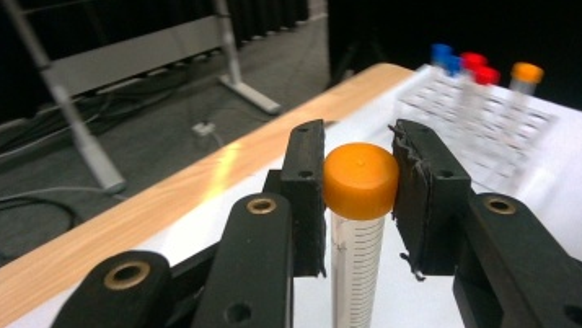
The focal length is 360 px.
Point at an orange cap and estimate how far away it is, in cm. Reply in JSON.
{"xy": [359, 180], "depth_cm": 9.1}
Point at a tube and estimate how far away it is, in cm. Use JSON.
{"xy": [356, 245], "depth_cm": 9.8}
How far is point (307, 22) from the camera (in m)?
2.762
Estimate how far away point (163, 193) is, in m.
0.436
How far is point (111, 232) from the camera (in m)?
0.389
